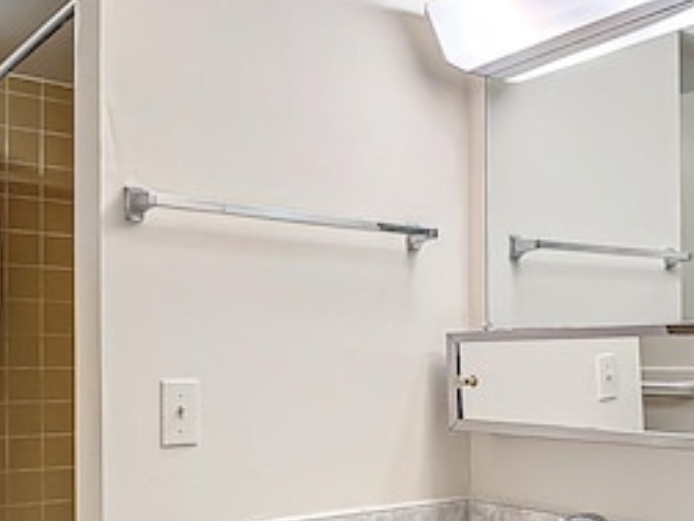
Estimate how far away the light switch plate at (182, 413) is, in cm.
162.9
